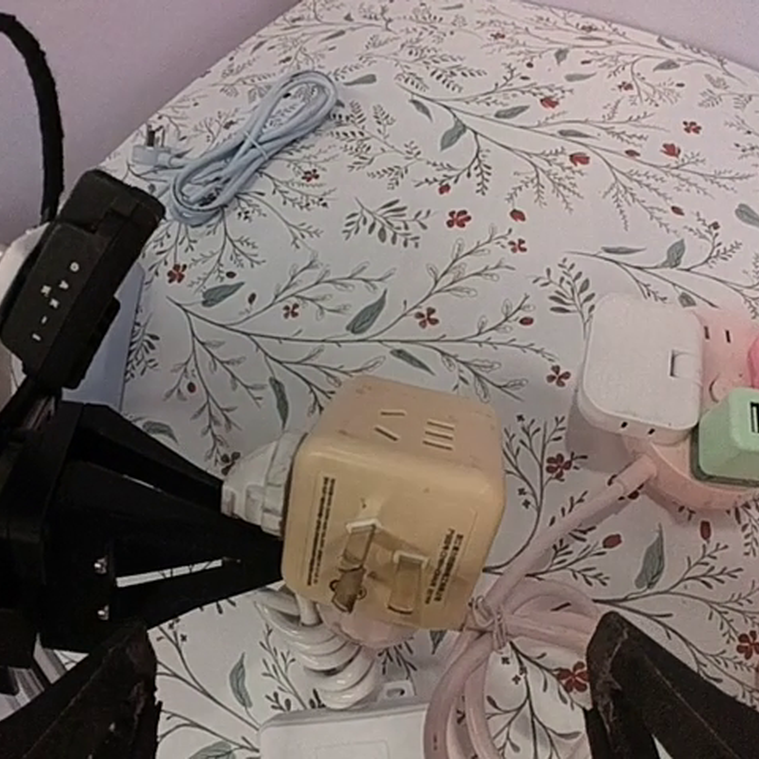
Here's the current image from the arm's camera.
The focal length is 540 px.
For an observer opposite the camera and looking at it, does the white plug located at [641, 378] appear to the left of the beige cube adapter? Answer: yes
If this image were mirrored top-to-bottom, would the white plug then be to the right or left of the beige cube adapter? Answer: right
